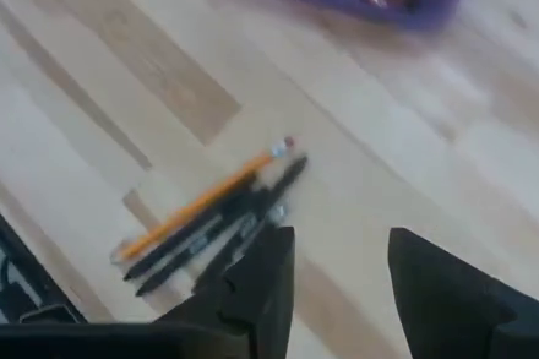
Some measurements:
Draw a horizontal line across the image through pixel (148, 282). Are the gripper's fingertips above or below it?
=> above
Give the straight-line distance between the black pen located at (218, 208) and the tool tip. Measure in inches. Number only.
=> 9.1
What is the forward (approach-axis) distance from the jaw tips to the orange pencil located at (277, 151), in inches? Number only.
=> 8.4
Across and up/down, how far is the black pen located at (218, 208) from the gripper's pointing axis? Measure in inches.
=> left 3.2, down 3.4
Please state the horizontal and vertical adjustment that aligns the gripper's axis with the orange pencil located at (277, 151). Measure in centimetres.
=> left 3.3, down 4.1
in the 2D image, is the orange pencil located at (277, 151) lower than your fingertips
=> no
